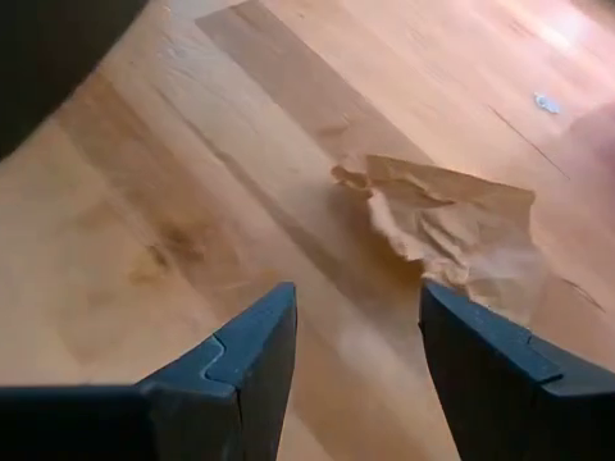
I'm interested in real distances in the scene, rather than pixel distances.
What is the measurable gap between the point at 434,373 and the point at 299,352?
0.07 meters

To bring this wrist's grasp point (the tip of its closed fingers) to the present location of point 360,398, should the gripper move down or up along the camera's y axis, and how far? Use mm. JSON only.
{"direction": "down", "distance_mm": 43}

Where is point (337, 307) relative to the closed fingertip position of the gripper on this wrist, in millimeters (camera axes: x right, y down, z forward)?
(-3, 12, 57)

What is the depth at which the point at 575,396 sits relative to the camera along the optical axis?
51mm

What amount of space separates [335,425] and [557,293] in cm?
12.2

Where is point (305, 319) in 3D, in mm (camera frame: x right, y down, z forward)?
(-1, 35, 162)

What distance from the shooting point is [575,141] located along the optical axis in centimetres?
24.3

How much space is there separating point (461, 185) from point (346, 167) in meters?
0.06

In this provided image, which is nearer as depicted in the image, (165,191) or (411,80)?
(165,191)

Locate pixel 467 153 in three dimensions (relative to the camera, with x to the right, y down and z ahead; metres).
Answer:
(0.086, -0.042, 0.220)

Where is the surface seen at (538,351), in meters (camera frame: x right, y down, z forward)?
(0.038, 0.020, 0.066)

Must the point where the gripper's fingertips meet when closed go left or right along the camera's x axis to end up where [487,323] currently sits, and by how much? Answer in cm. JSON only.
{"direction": "right", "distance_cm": 1.9}

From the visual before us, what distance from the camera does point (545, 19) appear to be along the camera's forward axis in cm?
30.0

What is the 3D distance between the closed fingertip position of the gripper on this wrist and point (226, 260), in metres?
0.07

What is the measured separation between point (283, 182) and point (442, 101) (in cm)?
11.3

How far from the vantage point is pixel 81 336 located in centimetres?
14.4

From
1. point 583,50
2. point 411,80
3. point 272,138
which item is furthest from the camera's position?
point 583,50

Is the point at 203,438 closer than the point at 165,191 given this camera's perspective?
Yes

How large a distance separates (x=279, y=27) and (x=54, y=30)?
11.3 cm

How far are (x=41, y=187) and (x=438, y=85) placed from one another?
0.21 meters

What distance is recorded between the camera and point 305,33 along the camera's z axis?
9.45 inches

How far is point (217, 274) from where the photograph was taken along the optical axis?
0.16 metres

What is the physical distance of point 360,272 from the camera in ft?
0.58

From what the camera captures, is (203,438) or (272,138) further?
(272,138)

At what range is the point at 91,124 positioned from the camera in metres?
0.18

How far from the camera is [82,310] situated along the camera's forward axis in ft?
0.49

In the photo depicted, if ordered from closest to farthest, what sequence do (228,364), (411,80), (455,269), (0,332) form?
(228,364) < (0,332) < (455,269) < (411,80)
